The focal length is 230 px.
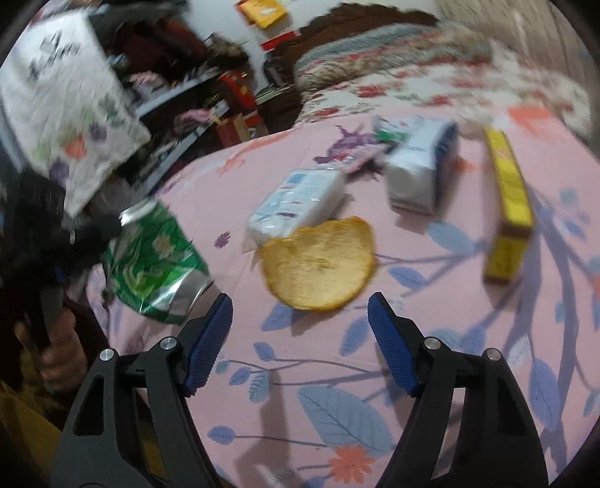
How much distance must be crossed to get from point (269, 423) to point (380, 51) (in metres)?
1.785

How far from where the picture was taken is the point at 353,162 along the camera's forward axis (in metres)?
0.256

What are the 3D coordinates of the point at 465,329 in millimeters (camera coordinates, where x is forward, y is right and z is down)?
(106, 100, 54)

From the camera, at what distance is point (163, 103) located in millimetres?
1119

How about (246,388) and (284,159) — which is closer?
(246,388)

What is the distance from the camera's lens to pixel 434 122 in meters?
0.185

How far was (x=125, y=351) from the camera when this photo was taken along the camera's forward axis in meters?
0.214

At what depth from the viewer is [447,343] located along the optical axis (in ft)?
0.351

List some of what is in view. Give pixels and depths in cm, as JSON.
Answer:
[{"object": "yellow crisp", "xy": [319, 263], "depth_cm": 16.0}]

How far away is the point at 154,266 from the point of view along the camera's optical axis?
0.509 ft

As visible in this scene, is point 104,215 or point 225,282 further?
point 225,282

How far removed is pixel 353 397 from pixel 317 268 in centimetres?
9.0

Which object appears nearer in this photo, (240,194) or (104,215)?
(104,215)

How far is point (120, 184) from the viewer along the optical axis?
2.678 feet

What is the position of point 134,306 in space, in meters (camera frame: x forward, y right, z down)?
(0.146, -0.134, 0.053)

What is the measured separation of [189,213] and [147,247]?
0.241 metres

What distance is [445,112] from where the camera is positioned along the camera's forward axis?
31.0 centimetres

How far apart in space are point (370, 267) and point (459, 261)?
6.7cm
